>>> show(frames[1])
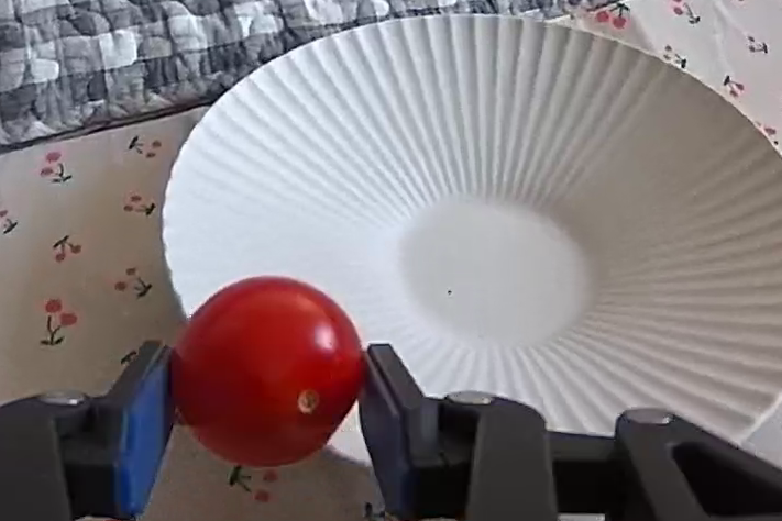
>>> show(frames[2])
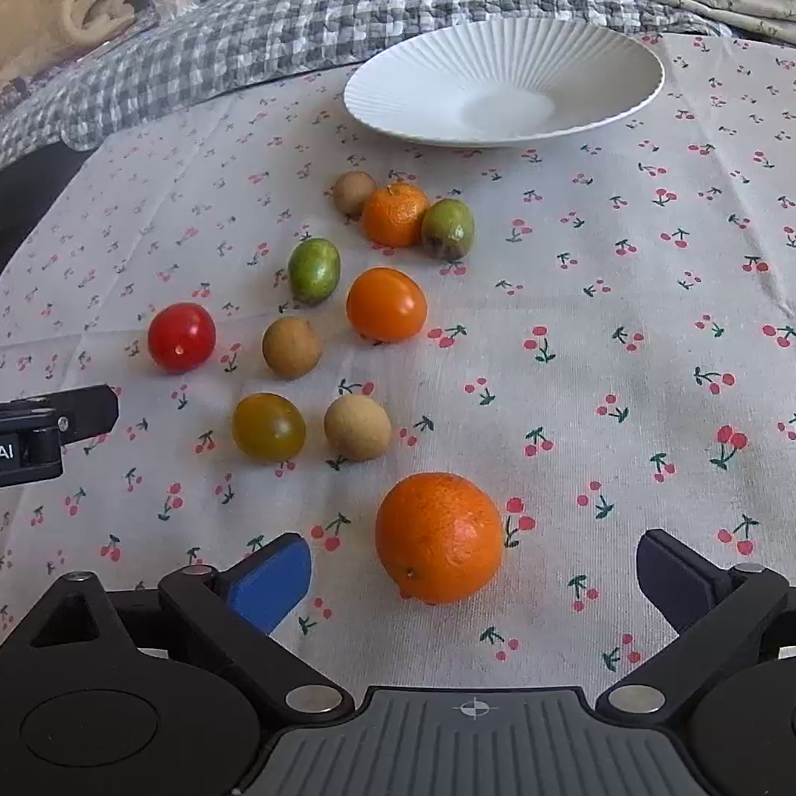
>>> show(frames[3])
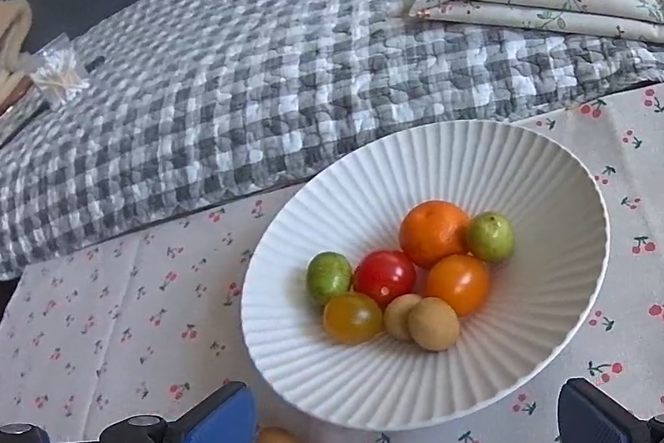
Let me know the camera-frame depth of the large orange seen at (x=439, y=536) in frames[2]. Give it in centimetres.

16.4

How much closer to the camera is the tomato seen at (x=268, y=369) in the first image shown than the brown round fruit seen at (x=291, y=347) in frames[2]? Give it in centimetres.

10.1

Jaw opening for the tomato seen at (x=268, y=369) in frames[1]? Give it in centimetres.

3.2

